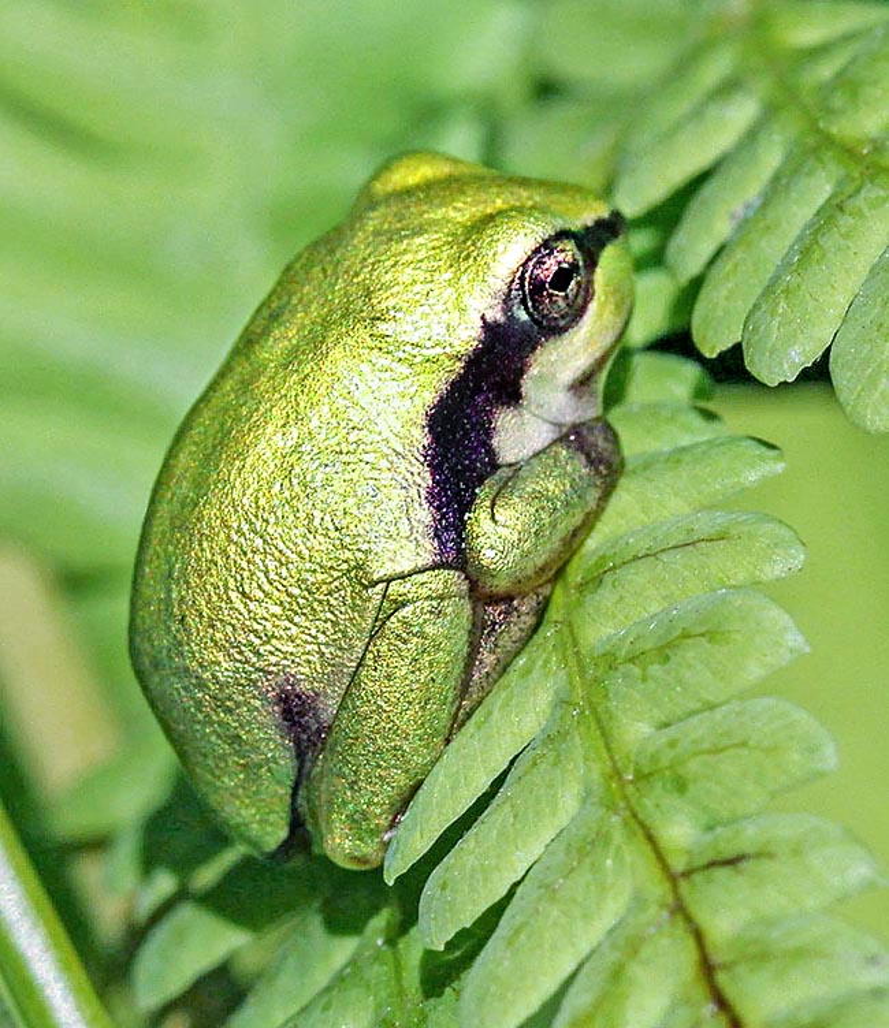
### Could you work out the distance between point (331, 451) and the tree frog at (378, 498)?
around 0.2 cm

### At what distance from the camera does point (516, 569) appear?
around 5.5 cm

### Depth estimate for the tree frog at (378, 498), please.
around 5.5 cm

